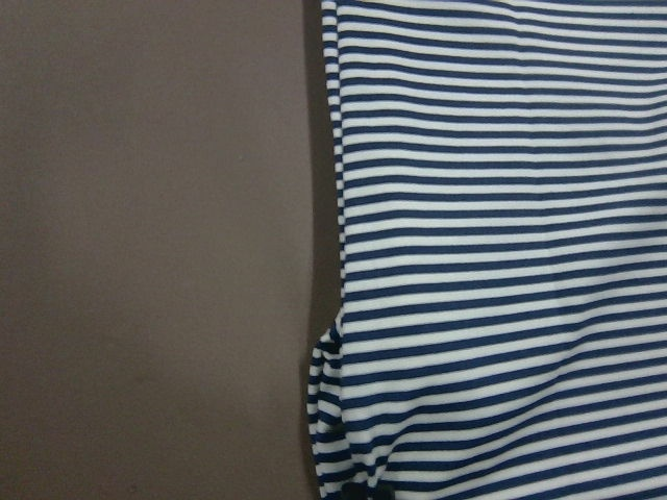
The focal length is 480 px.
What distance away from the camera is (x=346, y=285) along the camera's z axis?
16.1cm

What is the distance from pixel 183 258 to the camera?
0.536ft

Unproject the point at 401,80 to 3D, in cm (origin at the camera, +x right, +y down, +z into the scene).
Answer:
(2.6, -6.5, 18.4)

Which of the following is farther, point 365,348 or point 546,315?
point 546,315

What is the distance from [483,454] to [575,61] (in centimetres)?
16.7

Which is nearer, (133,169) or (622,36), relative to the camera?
(133,169)

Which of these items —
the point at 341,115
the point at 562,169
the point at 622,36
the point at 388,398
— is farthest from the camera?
the point at 622,36

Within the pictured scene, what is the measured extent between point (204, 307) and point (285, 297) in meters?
0.03

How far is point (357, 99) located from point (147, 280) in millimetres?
97

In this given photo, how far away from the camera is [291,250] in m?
0.17

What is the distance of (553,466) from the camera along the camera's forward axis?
16.7cm

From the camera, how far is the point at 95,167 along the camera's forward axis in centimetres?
16.4

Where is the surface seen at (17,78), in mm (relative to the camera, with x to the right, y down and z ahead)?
(-107, -59, 163)

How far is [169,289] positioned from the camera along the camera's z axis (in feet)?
0.53

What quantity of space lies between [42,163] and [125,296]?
0.173 ft

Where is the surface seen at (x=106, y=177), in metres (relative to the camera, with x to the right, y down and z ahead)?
(-0.077, -0.025, 0.164)

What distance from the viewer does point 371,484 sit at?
0.496 feet

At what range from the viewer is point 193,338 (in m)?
0.16

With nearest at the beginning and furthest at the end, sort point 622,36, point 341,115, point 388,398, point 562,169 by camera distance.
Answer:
point 388,398, point 341,115, point 562,169, point 622,36

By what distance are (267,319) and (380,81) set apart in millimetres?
97

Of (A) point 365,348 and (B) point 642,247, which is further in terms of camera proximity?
(B) point 642,247

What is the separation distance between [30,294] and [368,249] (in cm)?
11.0

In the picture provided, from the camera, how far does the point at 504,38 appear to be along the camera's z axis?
20.2cm
